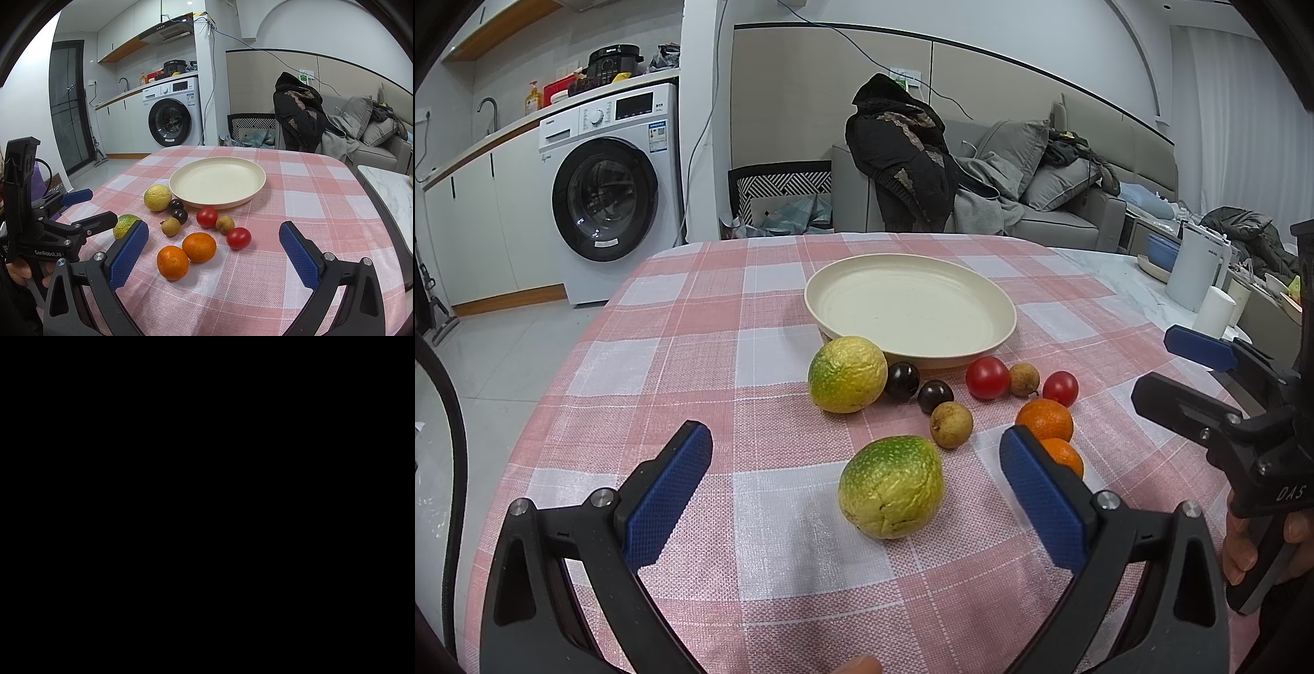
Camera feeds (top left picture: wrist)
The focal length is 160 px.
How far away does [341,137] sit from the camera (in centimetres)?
80.1

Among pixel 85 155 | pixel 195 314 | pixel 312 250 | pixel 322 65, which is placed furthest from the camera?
pixel 85 155

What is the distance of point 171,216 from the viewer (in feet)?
0.849

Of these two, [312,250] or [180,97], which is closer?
[312,250]

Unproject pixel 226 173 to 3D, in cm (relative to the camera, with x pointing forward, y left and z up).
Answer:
(36.8, -2.8, 1.3)

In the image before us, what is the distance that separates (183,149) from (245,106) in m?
1.337

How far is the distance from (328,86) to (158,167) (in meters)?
1.791

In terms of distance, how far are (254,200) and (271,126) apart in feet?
5.162

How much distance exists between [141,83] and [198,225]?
223.0cm

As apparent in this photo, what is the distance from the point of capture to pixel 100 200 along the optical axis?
1.022ft

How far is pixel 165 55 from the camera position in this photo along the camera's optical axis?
155.1 centimetres

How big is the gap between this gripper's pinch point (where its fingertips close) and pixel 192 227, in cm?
11.5

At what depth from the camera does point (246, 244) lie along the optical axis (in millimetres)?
179

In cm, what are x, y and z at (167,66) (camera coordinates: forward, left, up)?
(136.7, 50.7, 124.1)

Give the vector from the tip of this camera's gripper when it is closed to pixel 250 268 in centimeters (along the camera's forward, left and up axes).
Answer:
(3.3, -4.2, -6.8)

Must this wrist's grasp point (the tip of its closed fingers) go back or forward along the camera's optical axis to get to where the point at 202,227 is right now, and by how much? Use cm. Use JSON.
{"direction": "forward", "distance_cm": 9.2}

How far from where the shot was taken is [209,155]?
49.5 centimetres

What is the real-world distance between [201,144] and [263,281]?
136.2 centimetres

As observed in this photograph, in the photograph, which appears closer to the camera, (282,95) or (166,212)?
(166,212)

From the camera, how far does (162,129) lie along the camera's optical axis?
1468 millimetres

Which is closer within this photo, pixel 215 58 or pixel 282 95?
pixel 282 95

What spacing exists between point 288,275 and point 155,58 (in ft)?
8.087

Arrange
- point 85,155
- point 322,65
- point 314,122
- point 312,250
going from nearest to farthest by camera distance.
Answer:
1. point 312,250
2. point 314,122
3. point 322,65
4. point 85,155

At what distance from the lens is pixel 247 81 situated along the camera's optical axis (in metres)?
1.466

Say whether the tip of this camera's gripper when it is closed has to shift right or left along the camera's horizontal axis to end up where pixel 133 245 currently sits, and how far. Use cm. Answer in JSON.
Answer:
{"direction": "left", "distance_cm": 5.0}

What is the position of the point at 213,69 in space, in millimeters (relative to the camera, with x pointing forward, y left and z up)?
(1096, 1, 920)

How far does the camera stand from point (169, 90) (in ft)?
3.972
